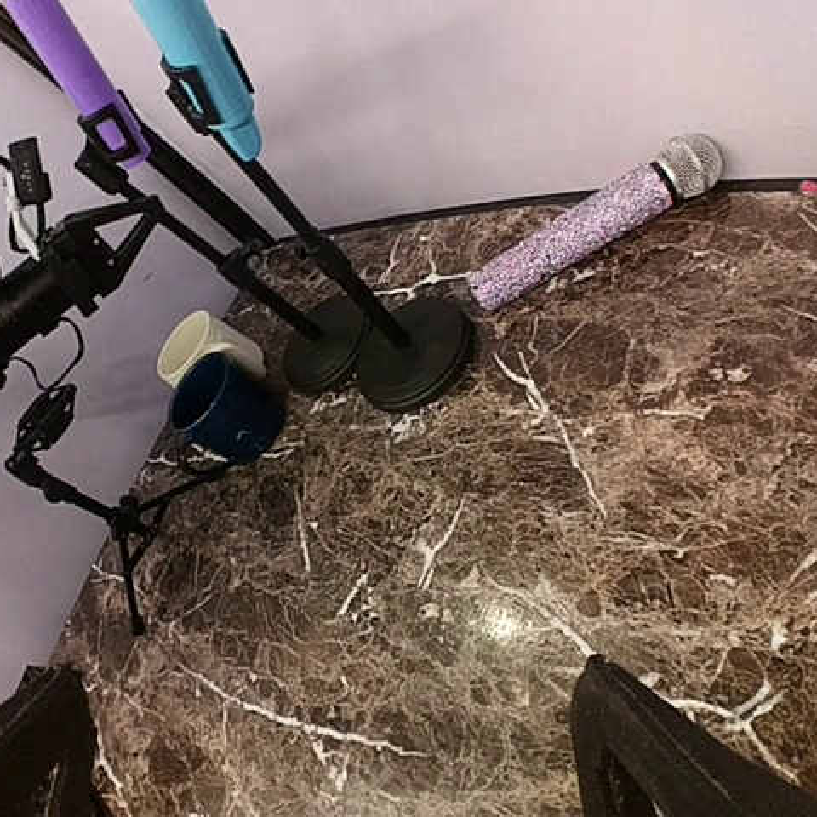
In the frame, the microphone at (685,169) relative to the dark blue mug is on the right.
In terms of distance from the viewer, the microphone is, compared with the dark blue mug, closer.
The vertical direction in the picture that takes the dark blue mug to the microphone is up.
